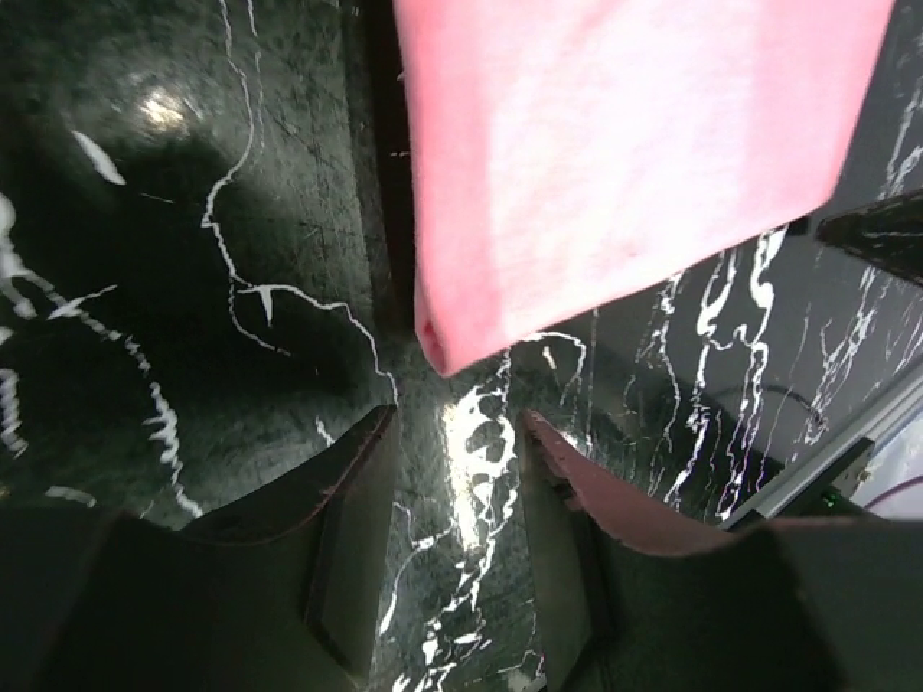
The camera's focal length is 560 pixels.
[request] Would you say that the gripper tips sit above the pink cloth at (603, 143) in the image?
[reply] no
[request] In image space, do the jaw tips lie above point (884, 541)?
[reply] yes
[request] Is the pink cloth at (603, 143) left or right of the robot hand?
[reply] right
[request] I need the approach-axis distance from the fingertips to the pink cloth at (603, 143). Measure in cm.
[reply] 5.3 centimeters
